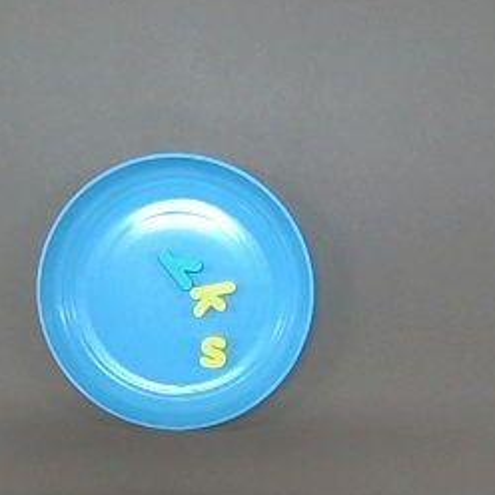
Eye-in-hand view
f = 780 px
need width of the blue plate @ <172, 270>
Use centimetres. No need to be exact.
Roughly 20 cm
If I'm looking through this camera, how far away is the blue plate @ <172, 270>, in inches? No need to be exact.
Roughly 22 in
